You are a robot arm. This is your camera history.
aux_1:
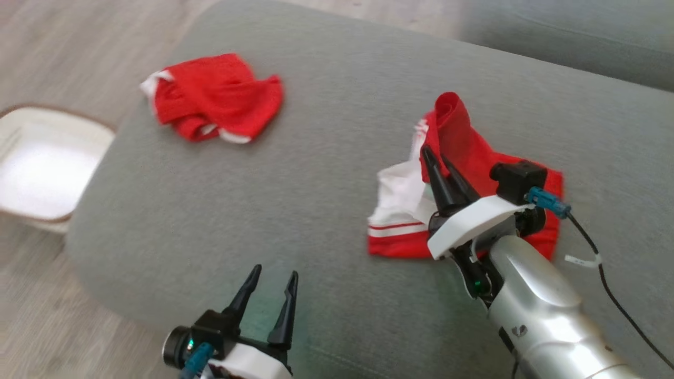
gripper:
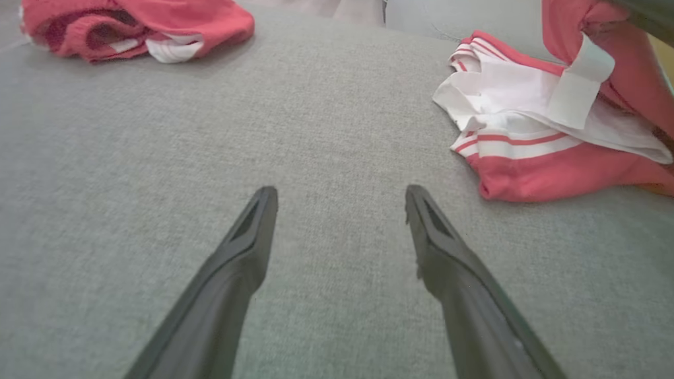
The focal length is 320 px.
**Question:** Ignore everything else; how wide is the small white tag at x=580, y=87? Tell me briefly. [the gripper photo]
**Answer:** The real width of the small white tag at x=580, y=87 is roughly 23 mm.

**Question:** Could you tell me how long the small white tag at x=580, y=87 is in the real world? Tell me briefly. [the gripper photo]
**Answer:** A ruler laid along the small white tag at x=580, y=87 would read about 48 mm.

